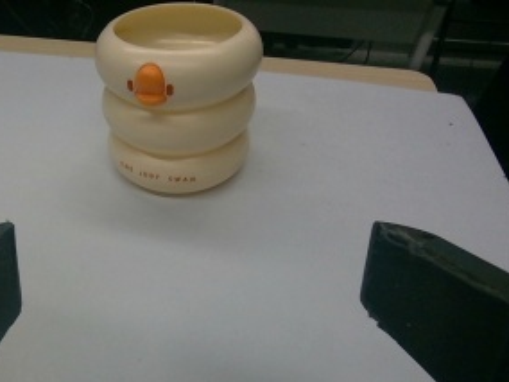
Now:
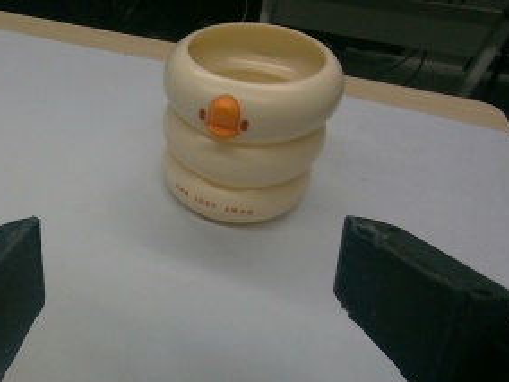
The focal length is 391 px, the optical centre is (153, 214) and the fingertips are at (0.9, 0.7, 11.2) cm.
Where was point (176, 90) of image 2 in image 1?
[106, 69]
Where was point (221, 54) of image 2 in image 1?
[150, 37]
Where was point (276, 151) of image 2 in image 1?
[208, 114]
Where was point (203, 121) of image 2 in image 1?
[132, 91]
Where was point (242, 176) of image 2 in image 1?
[180, 144]
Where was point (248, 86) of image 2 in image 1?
[169, 53]
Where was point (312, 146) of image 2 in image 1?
[243, 107]
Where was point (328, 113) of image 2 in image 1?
[252, 73]
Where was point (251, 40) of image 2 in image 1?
[176, 21]
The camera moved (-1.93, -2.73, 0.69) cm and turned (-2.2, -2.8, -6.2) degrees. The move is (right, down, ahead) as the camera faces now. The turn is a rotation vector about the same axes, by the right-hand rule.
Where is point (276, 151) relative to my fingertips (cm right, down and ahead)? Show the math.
Same point in image 1: (208, 114)
Lens distortion: small
Corrected for the turn = (208, 114) rotated by (2.2, 2.8, 6.2) degrees = (240, 105)
Shift in y = 105 - 151 = -46 px
Pixels from centre = 105 - 214 = -109 px
Depth = (focal length * move down - pixels from centre * move ahead) / shift = (391 * (-2.73) - (-109) * 0.69) / (-46) = (-1067.43 - (-75.21)) / (-46) = -992.22 / (-46) = 21.6 cm
Right of the camera = (x - centre x) * depth / focal length = (276 - 153) * 21.6 / 391 = 6.8 cm
Down from the camera = (y - centre y) * depth / focal length = (151 - 214) * 21.6 / 391 = -3.5 cm
Offset = (right, down, depth) - fingertips = (6.8, -3.5, 21.6) - (0.9, 0.7, 11.2) = (5.9, -4.2, 10.4) cm
Between the fingers? no
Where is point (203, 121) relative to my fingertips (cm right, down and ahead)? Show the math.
Same point in image 1: (132, 91)
Lens distortion: small
Corrected for the turn = (132, 91) rotated by (2.2, 2.8, 6.2) degrees = (165, 74)
Shift in y = 74 - 121 = -47 px
Pixels from centre = 74 - 214 = -140 px
Depth = (focal length * move down - pixels from centre * move ahead) / shift = (391 * (-2.73) - (-140) * 0.69) / (-47) = (-1067.43 - (-96.6)) / (-47) = -970.83 / (-47) = 20.7 cm
Right of the camera = (x - centre x) * depth / focal length = (203 - 153) * 20.7 / 391 = 2.6 cm
Down from the camera = (y - centre y) * depth / focal length = (121 - 214) * 20.7 / 391 = -4.9 cm
Offset = (right, down, depth) - fingertips = (2.6, -4.9, 20.7) - (0.9, 0.7, 11.2) = (1.7, -5.6, 9.5) cm
Between the fingers? no
